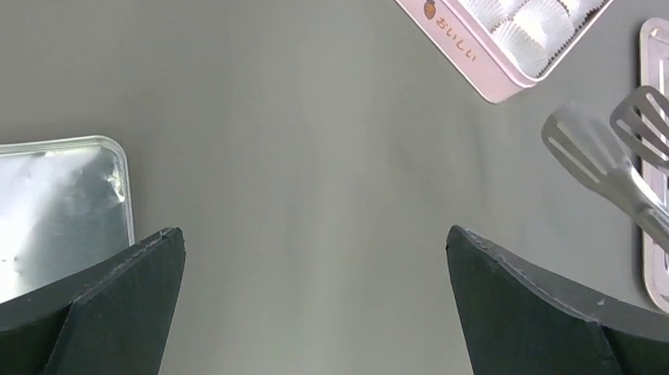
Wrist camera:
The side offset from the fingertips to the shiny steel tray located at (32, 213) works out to 21 centimetres to the left.
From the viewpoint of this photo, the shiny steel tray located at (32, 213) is 33 centimetres away.
